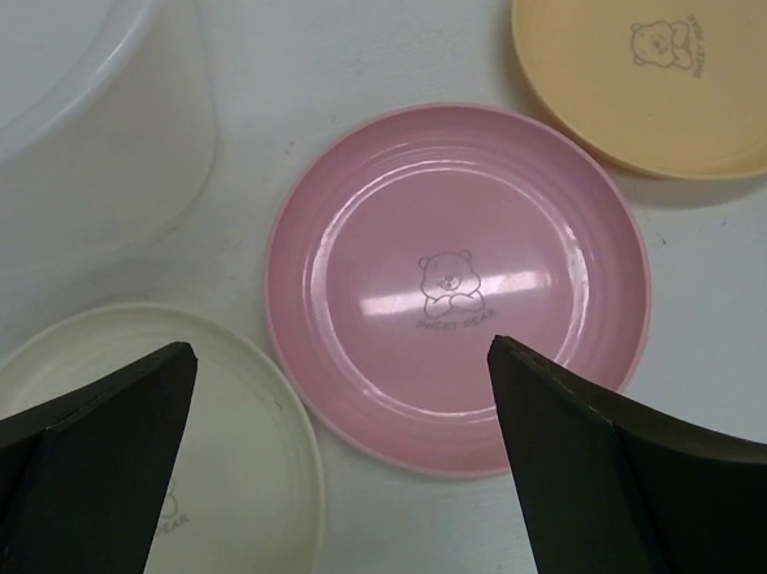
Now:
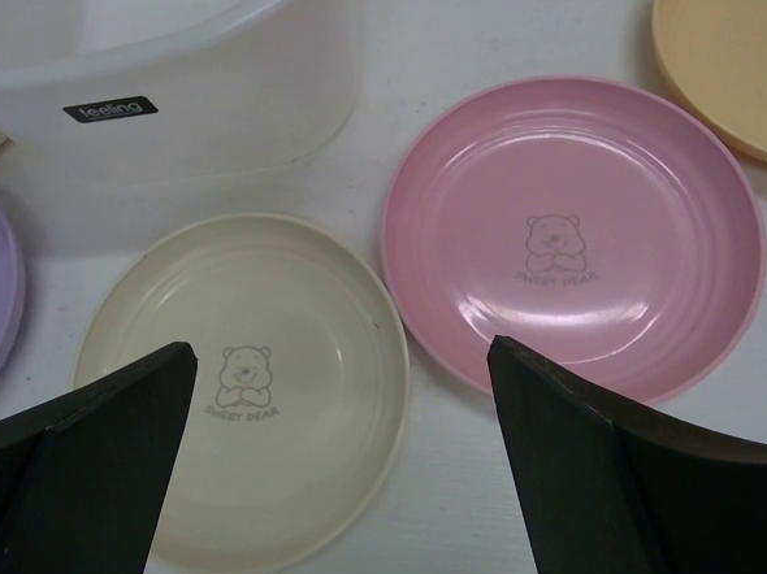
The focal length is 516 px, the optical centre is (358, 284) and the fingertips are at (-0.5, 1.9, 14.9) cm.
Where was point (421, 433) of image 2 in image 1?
[343, 512]
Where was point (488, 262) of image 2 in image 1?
[385, 316]
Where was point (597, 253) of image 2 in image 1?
[492, 288]
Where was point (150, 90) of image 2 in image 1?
out of view
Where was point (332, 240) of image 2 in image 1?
[212, 323]
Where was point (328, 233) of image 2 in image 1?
[206, 316]
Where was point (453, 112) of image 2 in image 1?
[325, 155]
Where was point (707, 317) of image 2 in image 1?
[604, 340]
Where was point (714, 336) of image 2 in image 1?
[613, 363]
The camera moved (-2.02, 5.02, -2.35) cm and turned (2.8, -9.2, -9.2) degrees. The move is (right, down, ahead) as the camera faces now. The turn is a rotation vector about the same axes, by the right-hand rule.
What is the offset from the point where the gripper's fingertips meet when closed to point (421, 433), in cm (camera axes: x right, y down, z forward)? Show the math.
Match in image 1: (343, 512)
Lens distortion: small
With the camera's turn undone = (343, 512) rotated by (-2.8, 9.2, 9.2) degrees = (387, 545)
Parallax in y = 545 - 433 = 112 px
Pixels from centre = 545 - 284 = 261 px
Depth = (focal length × move down - pixels from centre × move ahead) / parallax = (516 × 5.02 - 261 × (-2.35)) / 112 = (2590.32 - (-613.35)) / 112 = 3203.67 / 112 = 28.6 cm
Right of the camera = (x - centre x) × depth / focal length = (421 - 358) × 28.6 / 516 = 3.5 cm
Down from the camera = (y - centre y) × depth / focal length = (433 - 284) × 28.6 / 516 = 8.3 cm
Offset = (right, down, depth) - fingertips = (3.5, 8.3, 28.6) - (-0.5, 1.9, 14.9) = (4.0, 6.4, 13.7) cm
Would the fingertips close on that exact spot? no
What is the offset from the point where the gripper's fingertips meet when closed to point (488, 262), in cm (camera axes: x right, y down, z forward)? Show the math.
Match in image 1: (385, 316)
Lens distortion: small
With the camera's turn undone = (385, 316) rotated by (-2.8, 9.2, 9.2) degrees = (462, 353)
Parallax in y = 353 - 262 = 91 px
Pixels from centre = 353 - 284 = 69 px
Depth = (focal length × move down - pixels from centre × move ahead) / parallax = (516 × 5.02 - 69 × (-2.35)) / 91 = (2590.32 - (-162.15)) / 91 = 2752.47 / 91 = 30.2 cm
Right of the camera = (x - centre x) × depth / focal length = (488 - 358) × 30.2 / 516 = 7.6 cm
Down from the camera = (y - centre y) × depth / focal length = (262 - 284) × 30.2 / 516 = -1.3 cm
Offset = (right, down, depth) - fingertips = (7.6, -1.3, 30.2) - (-0.5, 1.9, 14.9) = (8.1, -3.2, 15.3) cm
Would the fingertips close on that exact spot? no
